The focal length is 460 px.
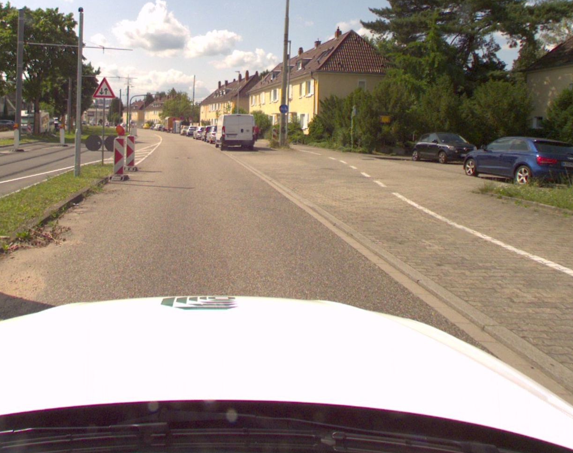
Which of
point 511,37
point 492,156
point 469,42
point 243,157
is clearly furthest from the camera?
point 469,42

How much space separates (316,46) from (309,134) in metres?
17.3

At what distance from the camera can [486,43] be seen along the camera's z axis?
3426 cm

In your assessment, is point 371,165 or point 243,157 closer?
point 371,165

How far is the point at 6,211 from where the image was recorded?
22.5 ft

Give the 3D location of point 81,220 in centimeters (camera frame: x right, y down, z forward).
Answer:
(-327, -3, 693)

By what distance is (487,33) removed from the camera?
33.5 m

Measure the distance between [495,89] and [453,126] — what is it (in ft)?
12.5

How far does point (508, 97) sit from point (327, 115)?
36.9 ft

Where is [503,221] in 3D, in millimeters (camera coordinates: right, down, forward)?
(3293, -160, 8192)

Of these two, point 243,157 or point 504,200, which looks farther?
point 243,157

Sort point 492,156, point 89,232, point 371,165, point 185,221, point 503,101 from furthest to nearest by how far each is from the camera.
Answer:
point 503,101, point 371,165, point 492,156, point 185,221, point 89,232

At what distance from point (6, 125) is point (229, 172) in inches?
2453

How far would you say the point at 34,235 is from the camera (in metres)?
5.89

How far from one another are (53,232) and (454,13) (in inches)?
1489

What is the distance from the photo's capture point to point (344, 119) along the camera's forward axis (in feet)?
108

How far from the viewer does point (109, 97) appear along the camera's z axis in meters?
14.8

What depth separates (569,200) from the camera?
9.42 meters

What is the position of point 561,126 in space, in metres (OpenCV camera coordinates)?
(15.84, -6.09, 30.19)

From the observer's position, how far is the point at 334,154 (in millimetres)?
25147

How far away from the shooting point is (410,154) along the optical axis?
97.0 feet

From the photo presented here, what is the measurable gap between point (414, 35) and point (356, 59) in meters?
4.84

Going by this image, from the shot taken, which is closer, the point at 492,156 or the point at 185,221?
the point at 185,221
